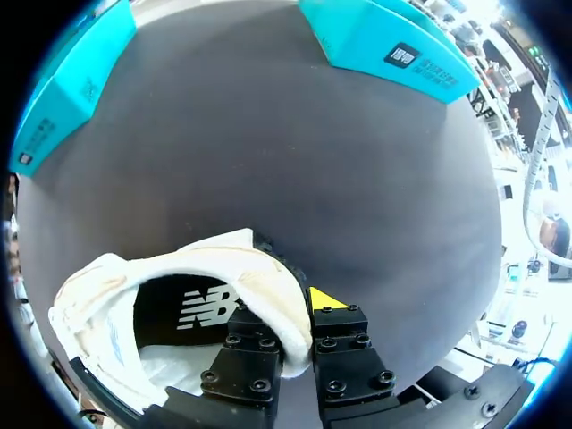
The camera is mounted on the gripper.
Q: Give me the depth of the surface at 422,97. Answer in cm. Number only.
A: 27.6
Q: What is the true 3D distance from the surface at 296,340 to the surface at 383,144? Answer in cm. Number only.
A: 25.9
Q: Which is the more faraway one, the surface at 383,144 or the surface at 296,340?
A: surface at 383,144
